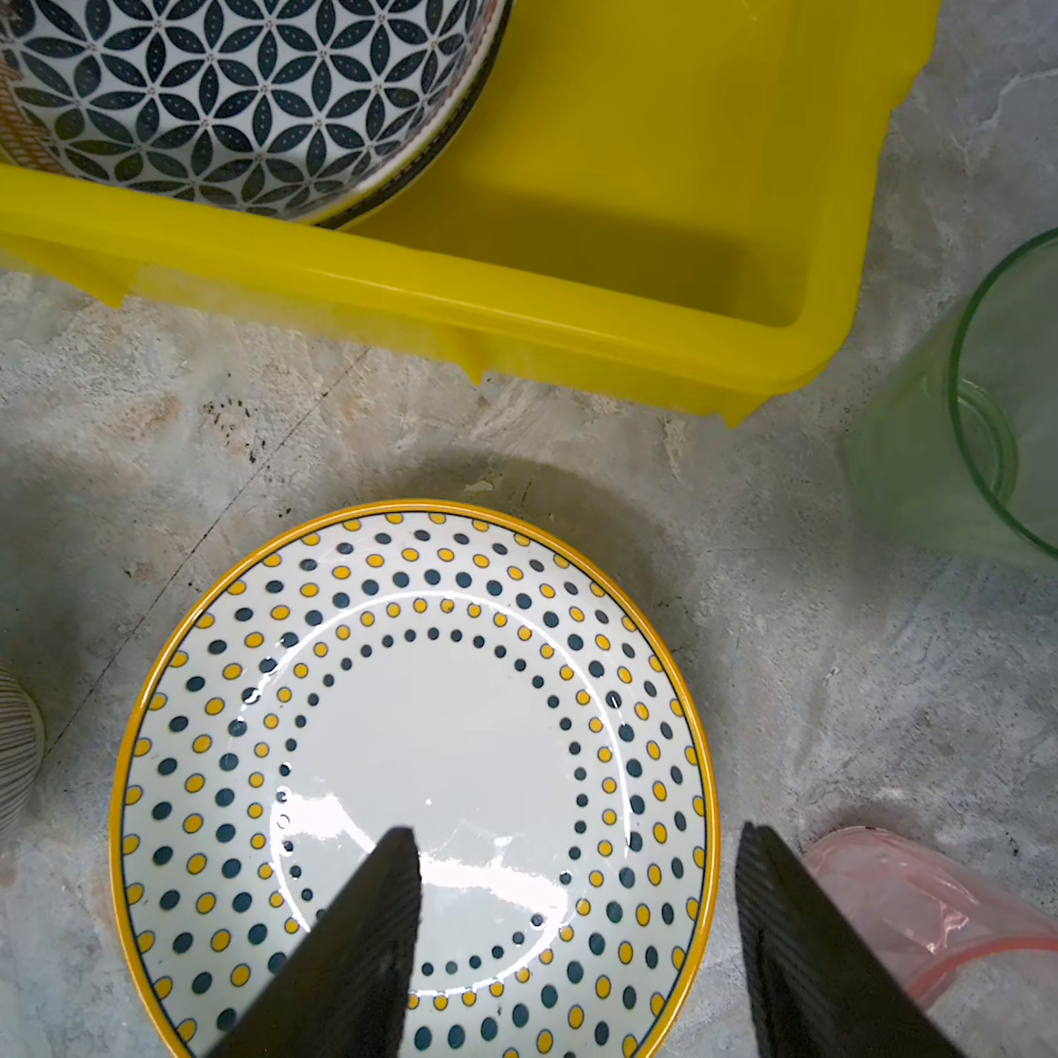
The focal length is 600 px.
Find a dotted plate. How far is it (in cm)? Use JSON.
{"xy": [413, 670], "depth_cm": 22.9}
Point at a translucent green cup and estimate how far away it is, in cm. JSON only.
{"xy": [1024, 450], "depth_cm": 22.6}
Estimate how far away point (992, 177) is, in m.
0.24
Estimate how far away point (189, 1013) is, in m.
0.20
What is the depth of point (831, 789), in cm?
22.6
